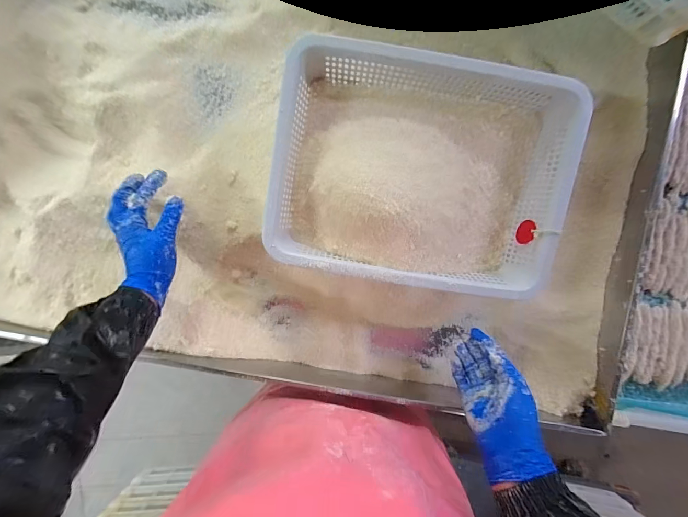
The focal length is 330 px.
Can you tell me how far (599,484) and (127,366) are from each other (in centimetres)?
166.4

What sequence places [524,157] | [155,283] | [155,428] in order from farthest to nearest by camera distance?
[155,428] > [524,157] > [155,283]

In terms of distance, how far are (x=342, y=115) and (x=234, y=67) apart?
22.6 centimetres

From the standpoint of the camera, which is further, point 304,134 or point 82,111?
point 82,111

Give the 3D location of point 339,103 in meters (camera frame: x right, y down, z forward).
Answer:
(-0.007, -0.207, 0.437)

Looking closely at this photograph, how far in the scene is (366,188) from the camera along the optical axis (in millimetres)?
397

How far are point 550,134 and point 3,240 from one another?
2.629 feet

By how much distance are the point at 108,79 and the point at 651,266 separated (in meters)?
0.86

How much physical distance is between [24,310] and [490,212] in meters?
0.70

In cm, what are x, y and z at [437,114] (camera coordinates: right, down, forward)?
(12.2, -18.9, 42.7)

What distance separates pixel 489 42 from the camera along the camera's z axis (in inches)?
19.18

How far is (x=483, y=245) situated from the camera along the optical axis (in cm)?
46.2

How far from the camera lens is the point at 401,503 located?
0.23 metres

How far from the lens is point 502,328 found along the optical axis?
51.8 cm

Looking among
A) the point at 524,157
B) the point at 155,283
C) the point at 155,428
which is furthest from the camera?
the point at 155,428

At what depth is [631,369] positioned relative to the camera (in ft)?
1.63

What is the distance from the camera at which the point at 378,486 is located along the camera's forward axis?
247mm

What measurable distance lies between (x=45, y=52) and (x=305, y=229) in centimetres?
48.4

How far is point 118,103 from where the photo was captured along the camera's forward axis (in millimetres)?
495

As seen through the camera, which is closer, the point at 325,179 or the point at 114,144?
the point at 325,179

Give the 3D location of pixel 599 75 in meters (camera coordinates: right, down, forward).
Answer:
(0.382, -0.274, 0.488)

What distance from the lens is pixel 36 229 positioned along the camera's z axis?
0.48 metres

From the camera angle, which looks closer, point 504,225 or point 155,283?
point 155,283
